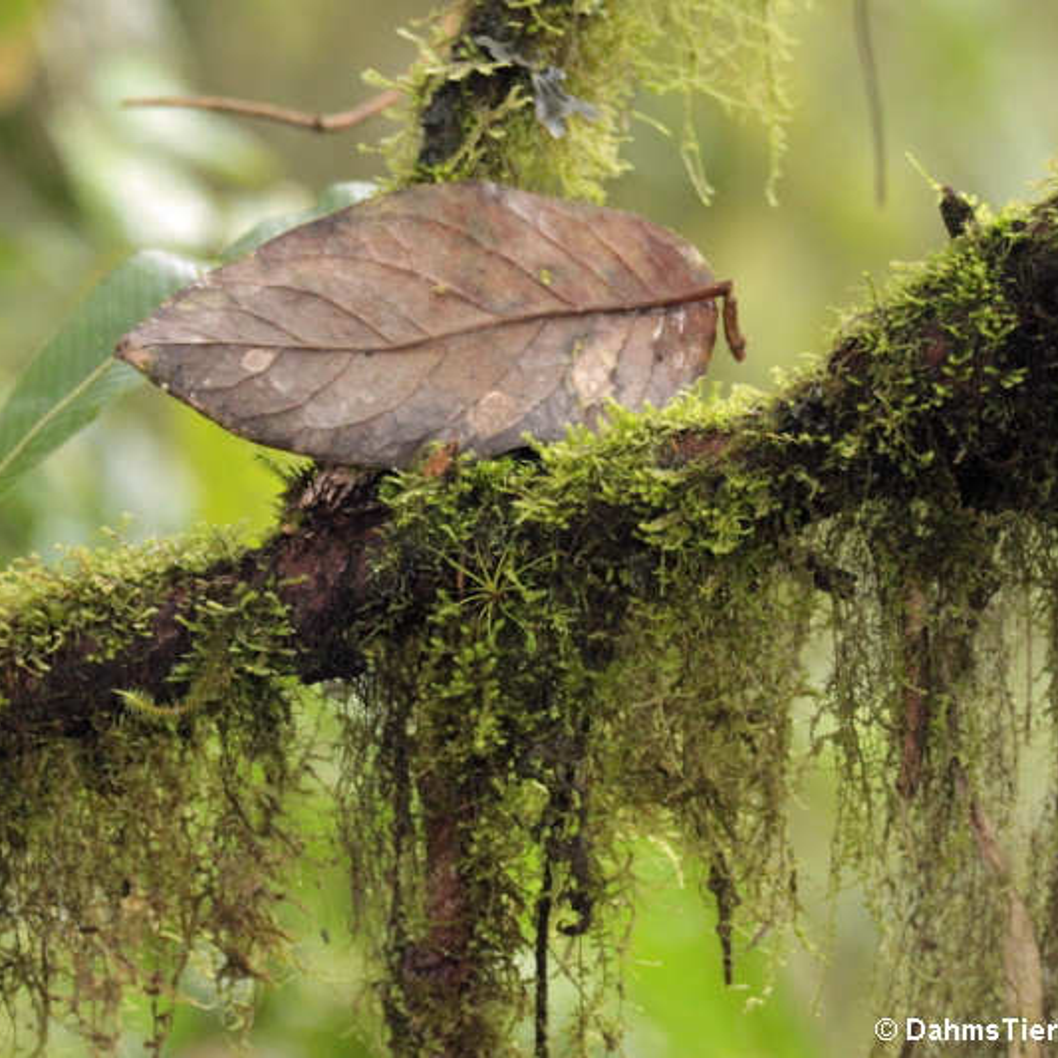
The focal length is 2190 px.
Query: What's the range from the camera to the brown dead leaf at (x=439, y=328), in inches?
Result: 15.7 in
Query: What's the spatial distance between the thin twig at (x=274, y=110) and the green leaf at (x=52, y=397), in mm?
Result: 86 mm
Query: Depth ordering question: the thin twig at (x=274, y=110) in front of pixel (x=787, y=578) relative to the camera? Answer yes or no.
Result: no
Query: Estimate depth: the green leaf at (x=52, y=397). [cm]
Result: 50.6 cm
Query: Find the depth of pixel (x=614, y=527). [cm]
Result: 38.2 cm
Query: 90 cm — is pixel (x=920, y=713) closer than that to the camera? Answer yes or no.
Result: yes
